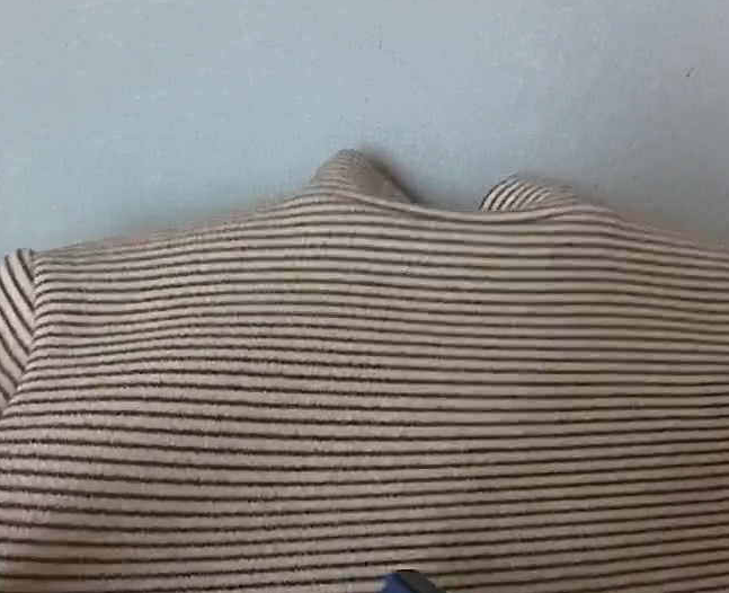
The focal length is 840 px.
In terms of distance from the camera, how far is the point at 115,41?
0.688 ft

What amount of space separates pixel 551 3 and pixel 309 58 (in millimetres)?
71

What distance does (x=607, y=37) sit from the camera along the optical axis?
234mm

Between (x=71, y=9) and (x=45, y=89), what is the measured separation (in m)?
0.025

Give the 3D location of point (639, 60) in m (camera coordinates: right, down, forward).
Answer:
(0.086, -0.072, 0.240)

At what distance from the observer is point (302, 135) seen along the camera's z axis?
23.8 cm

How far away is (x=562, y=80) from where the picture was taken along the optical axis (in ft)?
0.789

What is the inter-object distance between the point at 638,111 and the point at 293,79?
4.25 inches

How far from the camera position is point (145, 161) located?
23.3 centimetres

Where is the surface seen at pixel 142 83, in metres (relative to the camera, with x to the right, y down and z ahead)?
(-0.058, -0.059, 0.219)

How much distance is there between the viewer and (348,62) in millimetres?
227

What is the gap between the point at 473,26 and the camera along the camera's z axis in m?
0.227

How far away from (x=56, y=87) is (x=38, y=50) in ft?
0.039

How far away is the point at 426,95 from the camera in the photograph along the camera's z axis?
23.7cm

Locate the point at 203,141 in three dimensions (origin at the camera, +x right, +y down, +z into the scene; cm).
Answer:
(-4.4, -4.4, 23.3)

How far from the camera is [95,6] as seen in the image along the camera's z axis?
0.203 metres

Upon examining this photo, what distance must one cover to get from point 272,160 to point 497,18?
0.077m

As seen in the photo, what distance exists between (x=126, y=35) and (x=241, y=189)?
0.190ft
